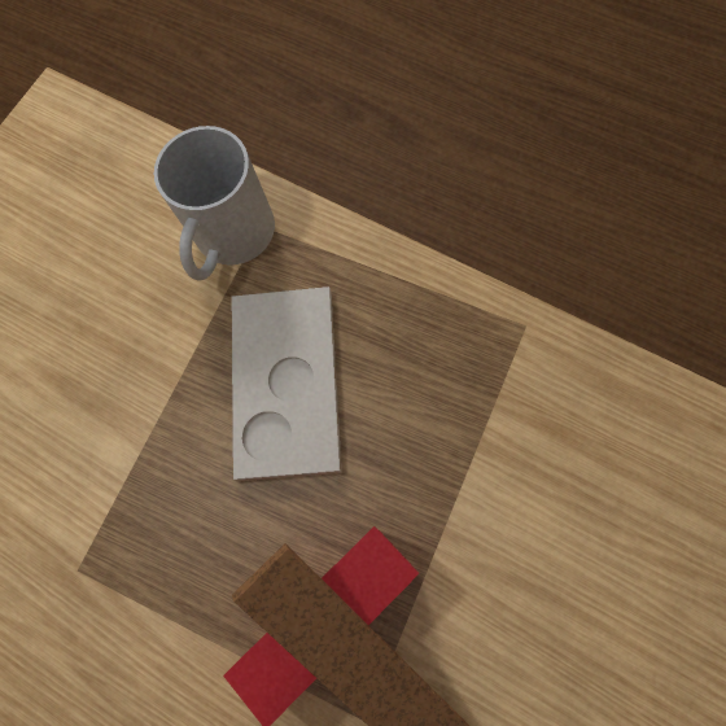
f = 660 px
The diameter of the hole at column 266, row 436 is 1.6in.
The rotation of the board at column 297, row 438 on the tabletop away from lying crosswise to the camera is 86°.
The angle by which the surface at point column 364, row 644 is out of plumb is 58°.
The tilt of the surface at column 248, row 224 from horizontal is 90°.
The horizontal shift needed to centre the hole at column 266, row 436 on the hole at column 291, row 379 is 2.0in.
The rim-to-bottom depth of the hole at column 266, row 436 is 0.2in.
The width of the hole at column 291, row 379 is 1.5in.
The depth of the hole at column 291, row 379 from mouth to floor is 0.2in.
